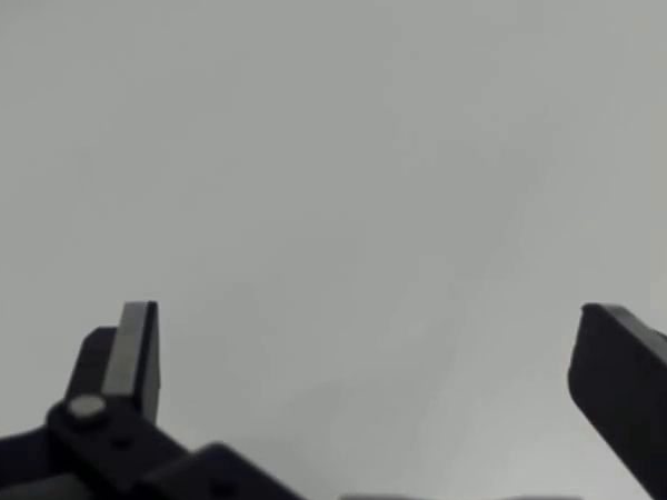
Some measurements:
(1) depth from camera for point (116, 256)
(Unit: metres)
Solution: 0.327 m
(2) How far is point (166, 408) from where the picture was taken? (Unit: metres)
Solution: 0.349 m
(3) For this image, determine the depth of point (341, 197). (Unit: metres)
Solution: 0.339 m
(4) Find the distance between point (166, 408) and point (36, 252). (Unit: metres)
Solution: 0.094 m
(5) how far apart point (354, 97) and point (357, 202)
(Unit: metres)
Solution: 0.046 m
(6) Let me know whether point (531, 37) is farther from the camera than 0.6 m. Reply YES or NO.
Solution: NO
